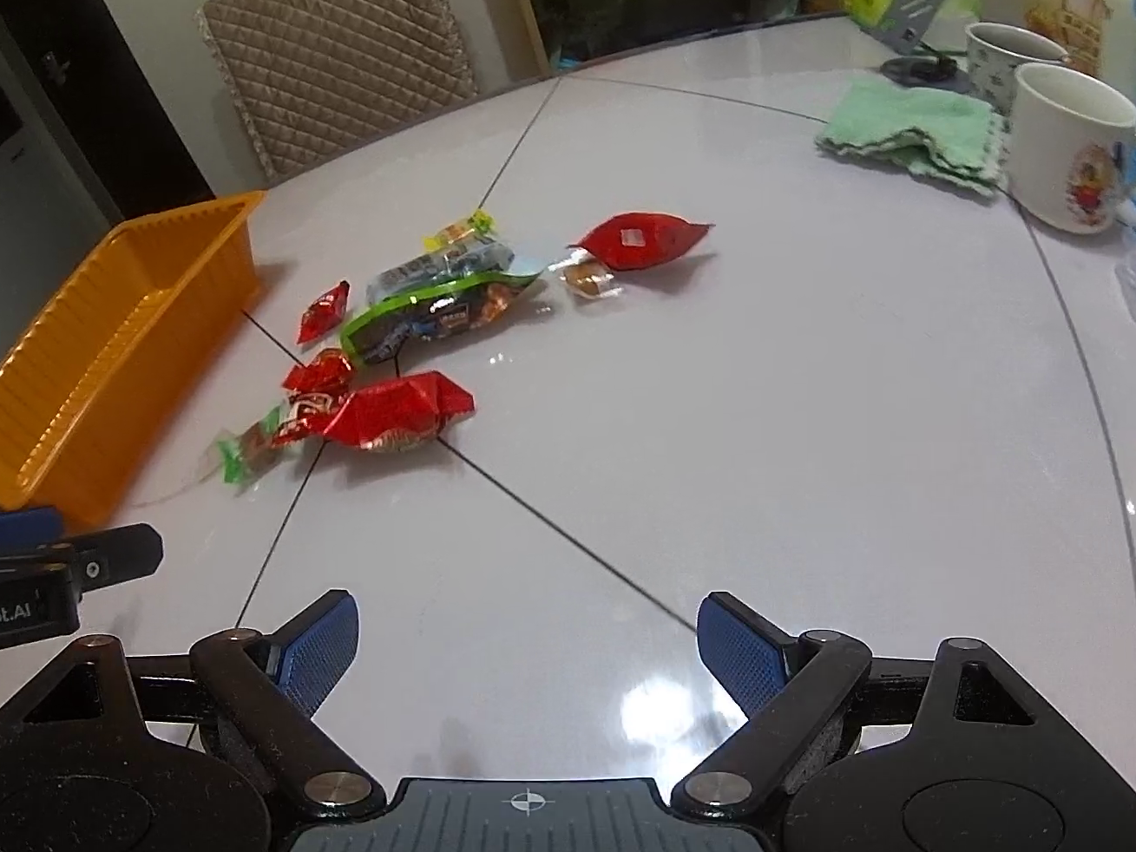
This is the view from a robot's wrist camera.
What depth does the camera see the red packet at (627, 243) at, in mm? approximately 325 mm
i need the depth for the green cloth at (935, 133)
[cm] approximately 31.5 cm
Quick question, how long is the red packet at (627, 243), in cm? approximately 6.7 cm
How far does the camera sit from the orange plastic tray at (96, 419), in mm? approximately 316 mm
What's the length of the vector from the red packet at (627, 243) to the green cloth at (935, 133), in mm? approximately 225 mm
